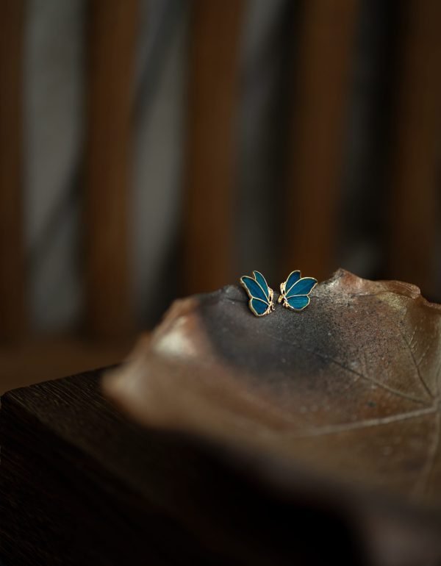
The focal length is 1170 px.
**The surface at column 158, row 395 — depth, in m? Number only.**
0.220

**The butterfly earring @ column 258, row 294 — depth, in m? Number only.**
0.263

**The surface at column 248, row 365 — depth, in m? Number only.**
0.240

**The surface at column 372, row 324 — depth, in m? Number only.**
0.267

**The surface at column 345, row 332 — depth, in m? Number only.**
0.263

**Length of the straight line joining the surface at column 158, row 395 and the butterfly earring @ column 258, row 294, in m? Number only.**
0.051

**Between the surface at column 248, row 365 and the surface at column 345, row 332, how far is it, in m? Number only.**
0.033

